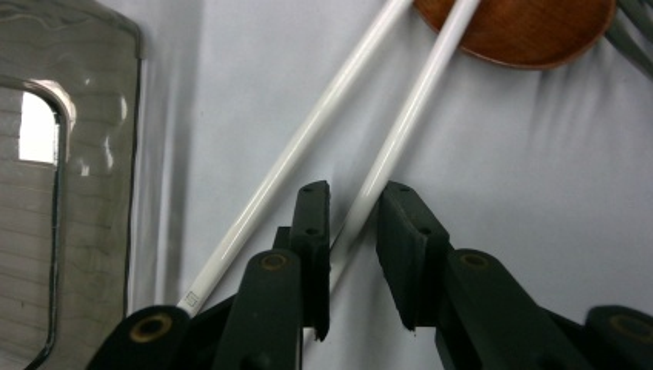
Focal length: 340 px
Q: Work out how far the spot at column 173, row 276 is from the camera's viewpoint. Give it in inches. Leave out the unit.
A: 5
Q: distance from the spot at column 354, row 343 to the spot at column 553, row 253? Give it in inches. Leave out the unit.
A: 3
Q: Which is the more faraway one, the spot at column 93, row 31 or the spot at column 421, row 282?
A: spot at column 93, row 31
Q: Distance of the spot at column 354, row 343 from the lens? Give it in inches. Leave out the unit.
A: 5
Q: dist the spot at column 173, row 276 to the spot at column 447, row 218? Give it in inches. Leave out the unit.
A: 4
